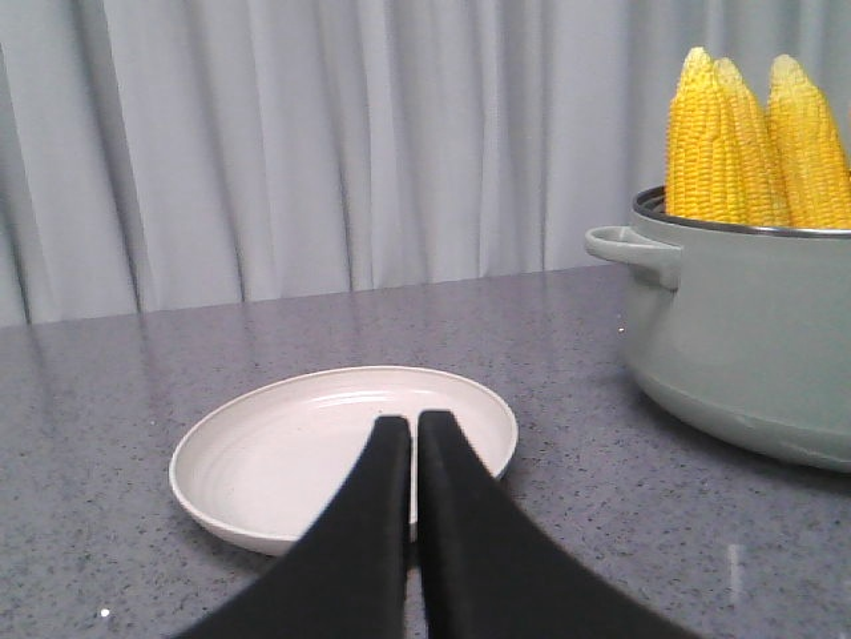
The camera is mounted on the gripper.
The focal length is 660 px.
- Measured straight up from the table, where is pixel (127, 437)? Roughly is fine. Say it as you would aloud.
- zero millimetres
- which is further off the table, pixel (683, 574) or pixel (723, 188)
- pixel (723, 188)
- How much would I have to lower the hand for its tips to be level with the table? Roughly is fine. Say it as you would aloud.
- one hundred forty-six millimetres
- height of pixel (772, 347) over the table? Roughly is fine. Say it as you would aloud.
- seventy-seven millimetres
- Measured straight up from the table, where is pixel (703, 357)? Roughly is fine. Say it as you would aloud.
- sixty-three millimetres
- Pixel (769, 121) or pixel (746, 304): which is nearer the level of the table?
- pixel (746, 304)
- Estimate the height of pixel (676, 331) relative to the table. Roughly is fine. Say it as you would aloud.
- seventy-two millimetres
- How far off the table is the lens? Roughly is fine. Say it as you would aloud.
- two hundred seven millimetres
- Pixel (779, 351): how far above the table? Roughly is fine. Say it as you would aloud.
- seventy-six millimetres
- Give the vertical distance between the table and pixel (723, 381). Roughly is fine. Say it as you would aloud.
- fifty-three millimetres
